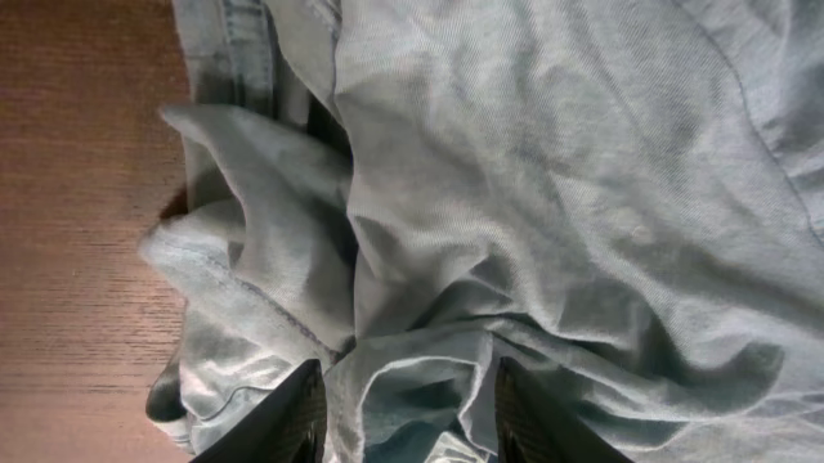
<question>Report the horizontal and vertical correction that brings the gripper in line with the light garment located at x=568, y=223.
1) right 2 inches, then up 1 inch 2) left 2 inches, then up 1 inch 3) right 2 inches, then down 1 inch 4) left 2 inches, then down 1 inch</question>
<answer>1</answer>
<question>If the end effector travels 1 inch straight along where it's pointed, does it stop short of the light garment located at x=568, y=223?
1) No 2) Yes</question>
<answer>2</answer>
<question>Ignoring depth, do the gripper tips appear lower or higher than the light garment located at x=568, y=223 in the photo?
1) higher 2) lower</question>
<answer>2</answer>
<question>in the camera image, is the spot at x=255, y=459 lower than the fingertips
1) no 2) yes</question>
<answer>2</answer>
